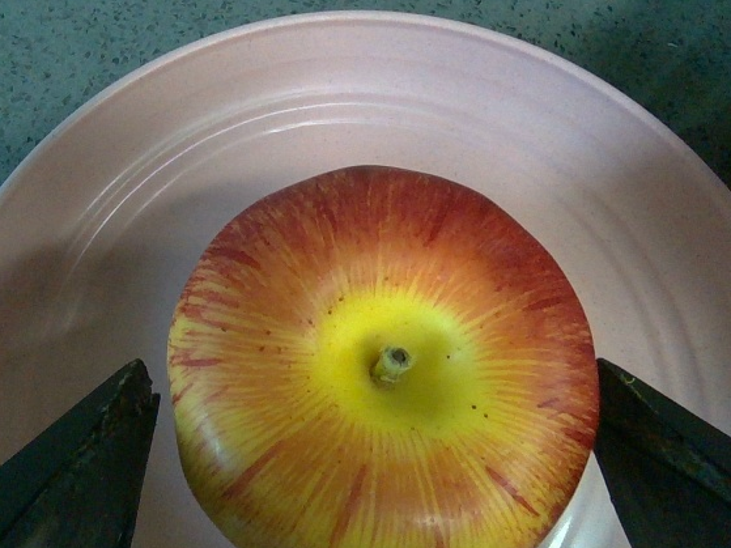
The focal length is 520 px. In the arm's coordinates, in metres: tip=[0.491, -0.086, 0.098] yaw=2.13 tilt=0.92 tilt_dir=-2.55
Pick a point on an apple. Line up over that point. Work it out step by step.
Apple: pixel (385, 369)
Going straight down, the gripper lands at: (357, 367)
Error right in the picture ~ 0.002 m
Error up in the picture ~ -0.006 m
Picture right, in the arm's axes = (cos(yaw), sin(yaw)) = (cos(2.13), sin(2.13)) = (-0.531, 0.848)
Picture up, in the arm's axes = (-sin(yaw), cos(yaw)) = (-0.848, -0.531)
Move = error right * picture right + error up * picture up = 0.002 * (-0.531, 0.848) + (-0.006) * (-0.848, -0.531) = (0.004, 0.005) m
Goal = tip + move = (0.491, -0.086) + (0.004, 0.005) = (0.495, -0.081) m
Distance to move = sqrt(0.004**2 + 0.005**2) = 0.006 m
Already lined up (within 0.02 m)? 0.006 < 0.02, so yes
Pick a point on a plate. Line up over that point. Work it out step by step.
Plate: pixel (90, 236)
Going straight down, the gripper lands at: (357, 367)
Error right in the picture ~ -0.069 m
Error up in the picture ~ 0.039 m
Picture right, in the arm's axes = (cos(yaw), sin(yaw)) = (cos(2.13), sin(2.13)) = (-0.531, 0.848)
Picture up, in the arm's axes = (-sin(yaw), cos(yaw)) = (-0.848, -0.531)
Move = error right * picture right + error up * picture up = -0.069 * (-0.531, 0.848) + 0.039 * (-0.848, -0.531) = (0.004, -0.079) m
Goal = tip + move = (0.491, -0.086) + (0.004, -0.079) = (0.495, -0.165) m
Distance to move = sqrt(0.004**2 + (-0.079)**2) = 0.079 m
Already lined up (within 0.02 m)? 0.079 >= 0.02, so no
